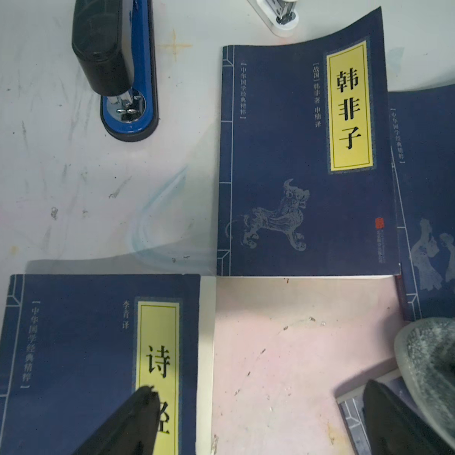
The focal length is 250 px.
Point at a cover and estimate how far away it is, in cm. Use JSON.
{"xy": [308, 211], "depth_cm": 18.8}
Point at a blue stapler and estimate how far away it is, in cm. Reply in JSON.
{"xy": [113, 43], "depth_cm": 14.6}
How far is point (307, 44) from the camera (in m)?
0.206
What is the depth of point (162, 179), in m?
0.195
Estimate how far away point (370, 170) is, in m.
0.183
